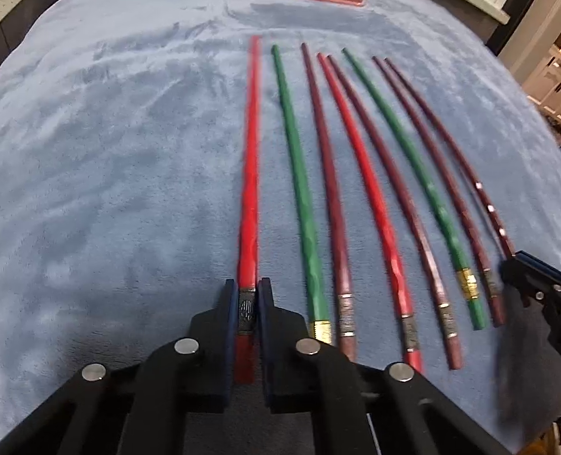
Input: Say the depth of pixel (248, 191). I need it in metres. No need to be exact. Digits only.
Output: 0.15
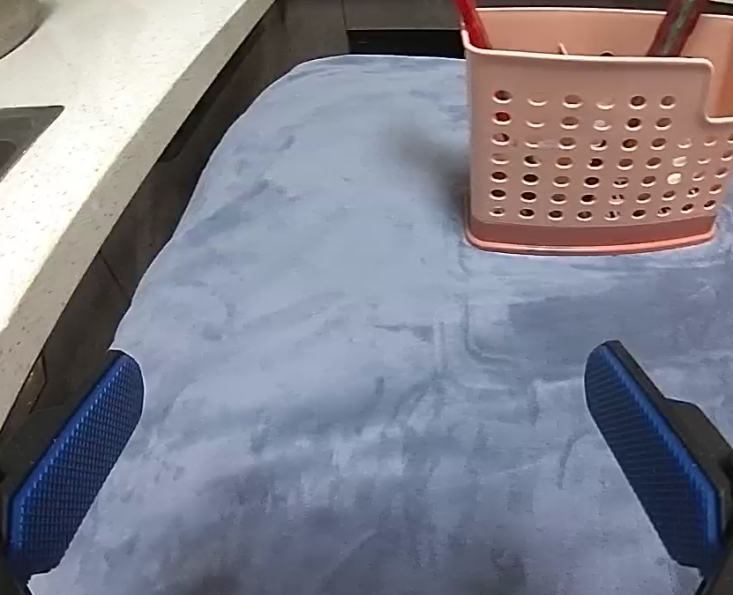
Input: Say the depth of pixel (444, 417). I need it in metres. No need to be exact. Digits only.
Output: 0.28
